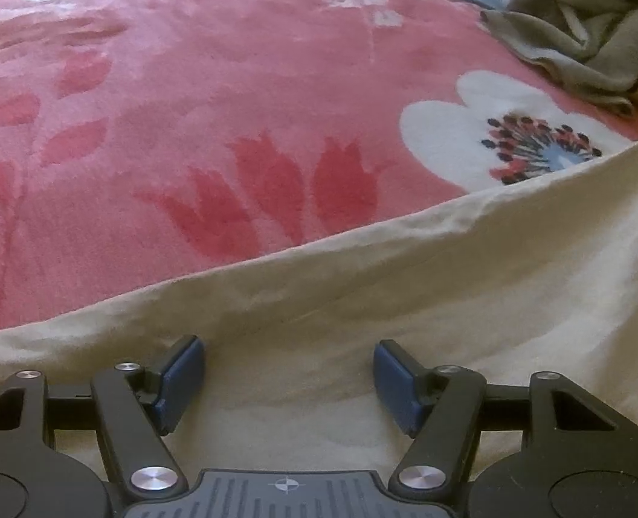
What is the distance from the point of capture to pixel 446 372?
0.103 metres

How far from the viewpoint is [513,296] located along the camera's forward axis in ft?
0.603

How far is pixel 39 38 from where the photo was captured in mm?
343

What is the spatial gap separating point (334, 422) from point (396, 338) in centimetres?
3.8

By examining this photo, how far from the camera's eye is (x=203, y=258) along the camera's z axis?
0.198 m

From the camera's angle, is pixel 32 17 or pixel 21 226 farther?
pixel 32 17

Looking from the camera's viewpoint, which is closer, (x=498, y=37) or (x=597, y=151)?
(x=597, y=151)

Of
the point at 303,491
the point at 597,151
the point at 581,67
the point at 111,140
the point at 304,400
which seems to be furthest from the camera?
the point at 581,67

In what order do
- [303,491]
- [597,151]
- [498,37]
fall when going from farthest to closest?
[498,37]
[597,151]
[303,491]

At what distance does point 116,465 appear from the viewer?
6.5 centimetres

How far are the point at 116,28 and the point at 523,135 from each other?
1.199 feet

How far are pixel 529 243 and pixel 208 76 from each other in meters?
0.242

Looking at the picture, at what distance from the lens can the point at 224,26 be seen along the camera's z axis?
36.7 centimetres

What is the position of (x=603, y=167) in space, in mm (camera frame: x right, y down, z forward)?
(170, -52, 229)

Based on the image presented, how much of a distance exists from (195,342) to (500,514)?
0.099 m

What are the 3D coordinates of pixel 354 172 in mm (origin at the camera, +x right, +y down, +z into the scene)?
(20, -47, 245)

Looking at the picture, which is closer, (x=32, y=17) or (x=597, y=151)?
(x=597, y=151)

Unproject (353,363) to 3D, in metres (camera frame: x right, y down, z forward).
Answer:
(0.013, 0.038, 0.164)

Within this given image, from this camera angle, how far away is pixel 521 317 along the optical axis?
0.177 meters

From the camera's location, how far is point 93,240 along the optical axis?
19.7 centimetres

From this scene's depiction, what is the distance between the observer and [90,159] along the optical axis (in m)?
0.236

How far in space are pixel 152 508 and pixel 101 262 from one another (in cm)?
15.8

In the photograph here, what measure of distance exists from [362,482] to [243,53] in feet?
1.113
